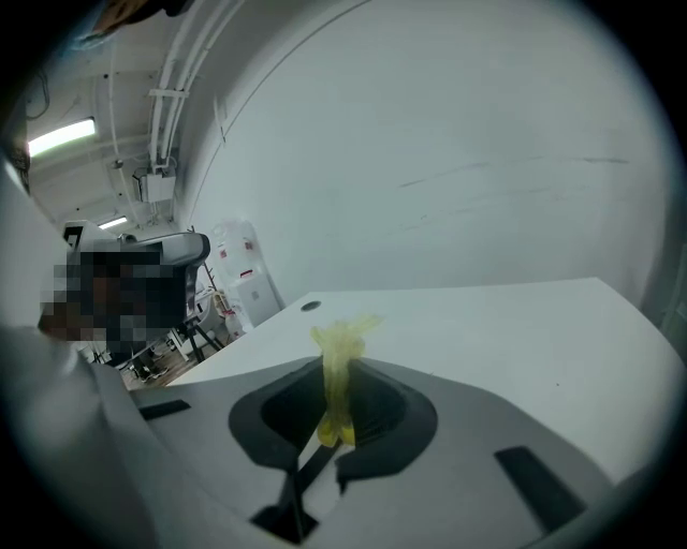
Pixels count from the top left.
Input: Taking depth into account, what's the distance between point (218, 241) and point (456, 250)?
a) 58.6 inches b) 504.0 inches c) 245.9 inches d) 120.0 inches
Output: a) 58.6 inches
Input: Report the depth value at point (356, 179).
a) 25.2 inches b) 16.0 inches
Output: a) 25.2 inches
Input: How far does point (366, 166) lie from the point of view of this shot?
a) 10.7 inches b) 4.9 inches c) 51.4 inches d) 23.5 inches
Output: d) 23.5 inches
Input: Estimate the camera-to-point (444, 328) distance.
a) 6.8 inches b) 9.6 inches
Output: b) 9.6 inches
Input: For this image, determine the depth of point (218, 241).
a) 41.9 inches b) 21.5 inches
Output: a) 41.9 inches
